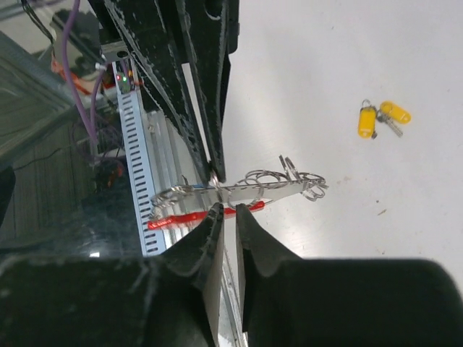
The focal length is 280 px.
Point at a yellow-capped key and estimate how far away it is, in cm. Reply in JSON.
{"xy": [388, 108], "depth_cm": 43.5}
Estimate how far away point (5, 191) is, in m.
0.872
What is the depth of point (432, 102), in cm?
43.0
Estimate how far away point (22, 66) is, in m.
0.821
